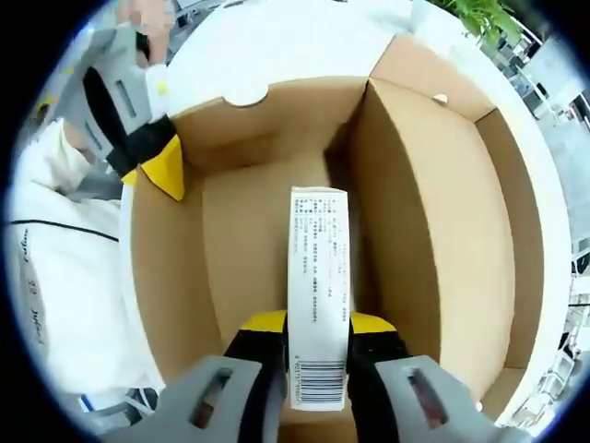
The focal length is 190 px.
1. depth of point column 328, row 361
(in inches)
Around 3.0 inches.
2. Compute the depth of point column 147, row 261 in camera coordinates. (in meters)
Around 0.079 meters.
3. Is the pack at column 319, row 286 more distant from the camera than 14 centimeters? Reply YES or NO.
NO.
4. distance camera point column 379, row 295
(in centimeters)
Around 14.5 centimeters.
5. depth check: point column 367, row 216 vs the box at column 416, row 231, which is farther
Point column 367, row 216.
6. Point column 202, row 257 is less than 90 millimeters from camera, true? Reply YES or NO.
NO.
